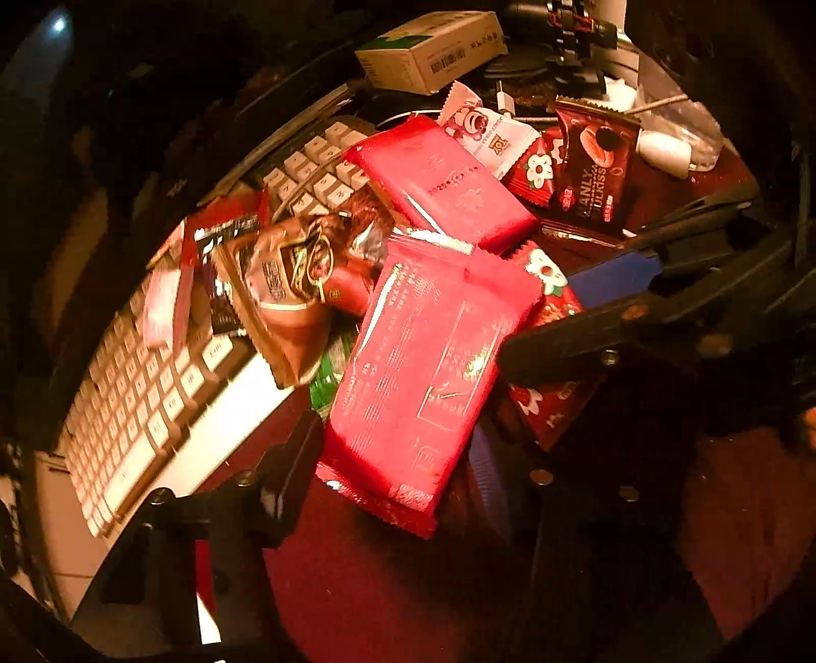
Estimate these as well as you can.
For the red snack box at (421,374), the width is 5 cm.
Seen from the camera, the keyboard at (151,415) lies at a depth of 16 cm.
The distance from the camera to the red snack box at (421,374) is 11 cm.
